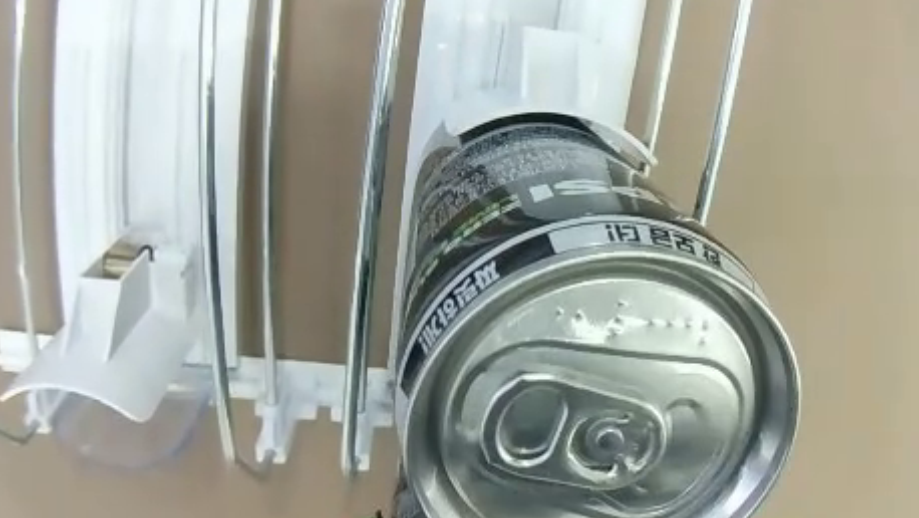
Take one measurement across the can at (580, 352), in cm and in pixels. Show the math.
Real span: about 5.1 cm
Endpoints: (400, 352), (791, 352)
Apparent span = 791 - 400 = 391 px
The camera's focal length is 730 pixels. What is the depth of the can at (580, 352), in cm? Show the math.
Distance from the camera = focal length * real span / apparent span = 730 * 5.1 / 391 = 9.5 cm
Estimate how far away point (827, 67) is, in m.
0.220
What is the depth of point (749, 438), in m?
0.096
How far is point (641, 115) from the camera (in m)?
0.224
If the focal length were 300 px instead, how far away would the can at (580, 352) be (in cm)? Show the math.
Distance from the camera = focal length * real span / apparent span = 300 * 5.1 / 391 = 3.9 cm
